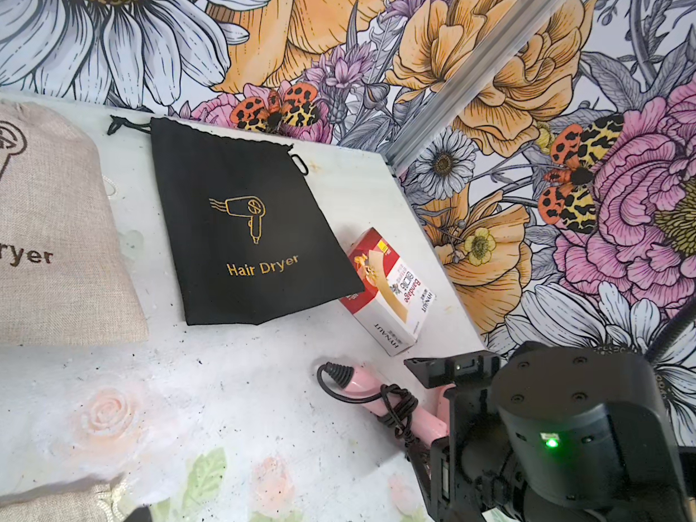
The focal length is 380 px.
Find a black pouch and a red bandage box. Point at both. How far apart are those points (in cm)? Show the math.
Black pouch: at (262, 265), depth ~ 44.3 cm
Red bandage box: at (392, 304), depth ~ 48.4 cm
Gap across the image ~ 16.8 cm
Depth gap = 48.4 - 44.3 = 4.1 cm
Straight-line distance = sqrt(gap across the image**2 + depth gap**2) = sqrt(16.8**2 + 4.1**2) = 17.3 cm
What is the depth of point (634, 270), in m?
0.547
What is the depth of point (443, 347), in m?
0.578
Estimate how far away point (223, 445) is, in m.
0.334
